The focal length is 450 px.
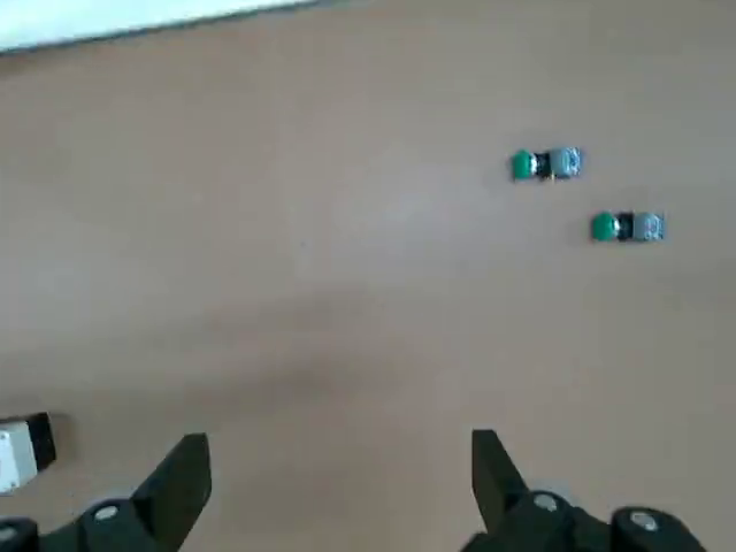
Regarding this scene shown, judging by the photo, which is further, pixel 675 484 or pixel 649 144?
pixel 675 484

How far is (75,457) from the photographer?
601 mm

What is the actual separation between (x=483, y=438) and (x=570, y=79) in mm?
576

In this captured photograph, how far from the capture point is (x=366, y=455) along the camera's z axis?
60.3 cm

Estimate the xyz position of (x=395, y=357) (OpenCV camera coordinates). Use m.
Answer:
(0.034, 0.105, 0.594)

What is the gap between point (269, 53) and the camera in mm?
563

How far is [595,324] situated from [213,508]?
1.888ft

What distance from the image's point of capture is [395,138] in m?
0.571

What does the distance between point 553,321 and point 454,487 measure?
0.263 metres

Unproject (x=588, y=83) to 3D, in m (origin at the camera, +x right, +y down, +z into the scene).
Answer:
(0.280, -0.250, 0.566)

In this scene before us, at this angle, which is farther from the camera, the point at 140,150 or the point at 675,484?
the point at 675,484

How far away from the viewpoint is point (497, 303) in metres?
0.588

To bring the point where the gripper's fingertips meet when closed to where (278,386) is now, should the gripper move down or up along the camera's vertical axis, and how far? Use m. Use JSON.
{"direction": "down", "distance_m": 0.091}

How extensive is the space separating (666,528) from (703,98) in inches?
26.37

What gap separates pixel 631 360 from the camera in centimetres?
59.5

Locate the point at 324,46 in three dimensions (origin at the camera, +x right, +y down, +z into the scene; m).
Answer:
(-0.057, -0.294, 0.562)

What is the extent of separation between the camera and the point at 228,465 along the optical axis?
0.603m

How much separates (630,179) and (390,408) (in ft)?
1.431

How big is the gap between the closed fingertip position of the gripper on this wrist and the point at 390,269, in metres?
0.435

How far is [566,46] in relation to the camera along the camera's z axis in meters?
0.563

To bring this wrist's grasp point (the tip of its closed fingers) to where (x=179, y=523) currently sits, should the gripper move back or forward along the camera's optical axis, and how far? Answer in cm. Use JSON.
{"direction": "back", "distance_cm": 3.7}

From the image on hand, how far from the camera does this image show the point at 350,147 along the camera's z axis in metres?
0.572

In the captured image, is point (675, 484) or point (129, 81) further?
point (675, 484)

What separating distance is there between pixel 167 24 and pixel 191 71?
0.215 feet

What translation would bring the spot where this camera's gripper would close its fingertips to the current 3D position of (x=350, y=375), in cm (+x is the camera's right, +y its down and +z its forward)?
(-1.7, 7.6, 43.9)
